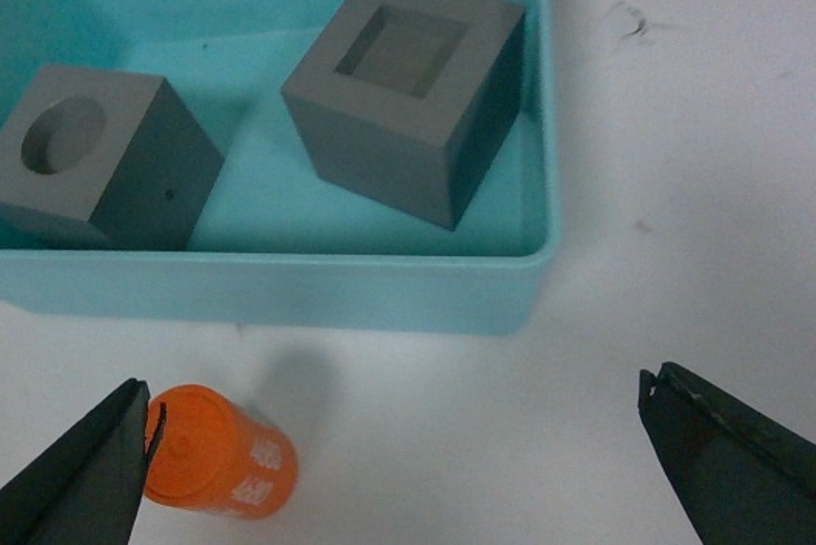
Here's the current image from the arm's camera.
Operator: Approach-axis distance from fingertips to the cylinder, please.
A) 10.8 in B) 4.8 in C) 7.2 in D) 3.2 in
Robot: D
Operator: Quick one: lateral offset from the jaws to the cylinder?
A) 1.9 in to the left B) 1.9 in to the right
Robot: A
